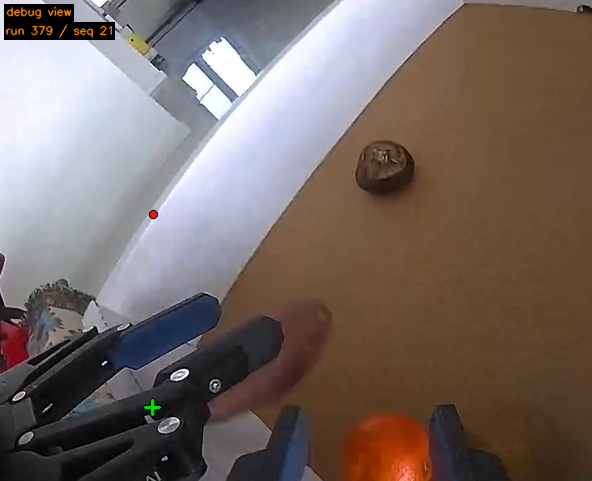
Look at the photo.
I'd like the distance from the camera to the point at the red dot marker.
10.9 inches
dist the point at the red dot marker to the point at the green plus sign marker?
7.2 inches
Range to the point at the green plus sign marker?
4.6 inches
